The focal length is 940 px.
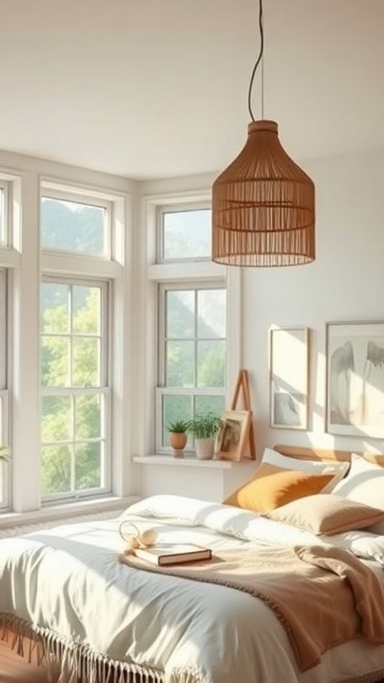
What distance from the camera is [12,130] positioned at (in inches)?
206

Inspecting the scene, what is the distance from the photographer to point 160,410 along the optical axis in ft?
21.9

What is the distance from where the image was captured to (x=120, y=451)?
6.52m

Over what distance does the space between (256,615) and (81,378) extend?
3.22 metres

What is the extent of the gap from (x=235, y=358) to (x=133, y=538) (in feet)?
6.89

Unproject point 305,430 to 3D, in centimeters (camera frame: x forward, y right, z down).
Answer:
(583, 71, 55)

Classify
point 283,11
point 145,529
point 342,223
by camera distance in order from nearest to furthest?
point 283,11
point 145,529
point 342,223

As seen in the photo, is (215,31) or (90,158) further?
(90,158)

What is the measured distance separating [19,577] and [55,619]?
0.34 metres

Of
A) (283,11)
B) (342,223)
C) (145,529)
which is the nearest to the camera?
(283,11)

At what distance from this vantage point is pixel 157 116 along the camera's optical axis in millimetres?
4947

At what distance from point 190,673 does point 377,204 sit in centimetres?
320

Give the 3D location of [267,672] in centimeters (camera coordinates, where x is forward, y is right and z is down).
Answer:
(330, 27, 119)

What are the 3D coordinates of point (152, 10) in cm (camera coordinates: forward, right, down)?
(348, -14, -120)

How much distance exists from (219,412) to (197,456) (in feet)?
1.12

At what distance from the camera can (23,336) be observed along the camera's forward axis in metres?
5.82

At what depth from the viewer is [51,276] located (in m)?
6.18

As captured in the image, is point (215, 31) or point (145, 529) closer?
point (215, 31)

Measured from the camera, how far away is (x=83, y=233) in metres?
6.43

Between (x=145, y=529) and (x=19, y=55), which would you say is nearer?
(x=19, y=55)

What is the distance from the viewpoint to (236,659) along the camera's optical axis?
3.27 meters

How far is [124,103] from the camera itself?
470 cm

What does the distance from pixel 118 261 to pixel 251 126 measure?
332cm
